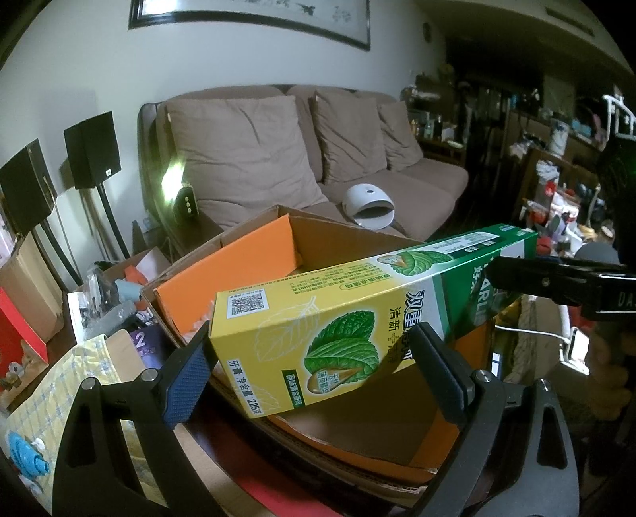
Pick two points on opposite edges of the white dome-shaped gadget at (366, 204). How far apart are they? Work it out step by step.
Real size ~ 19.6 cm
Endpoints: (348, 189), (390, 224)
Size in the image = sqrt((390 - 348)**2 + (224 - 189)**2) = 55 px
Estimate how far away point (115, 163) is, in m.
0.551
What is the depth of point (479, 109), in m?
2.513
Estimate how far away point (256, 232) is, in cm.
32.7
